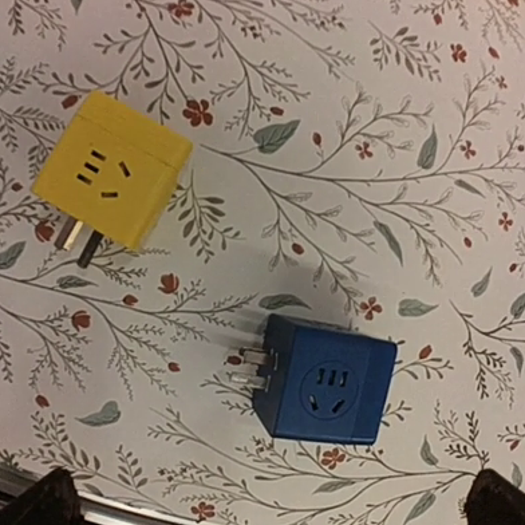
If someone slid the blue plug at column 327, row 382 over to the yellow plug at column 113, row 172, would it travel up or down in the frame?
Up.

Is the blue plug at column 327, row 382 to the left or right of the yellow plug at column 113, row 172 in the image?
Right.

Will the fingertips stop short of the blue plug at column 327, row 382 if the gripper is pushed forward 5 centimeters? (Y/N)
Y.

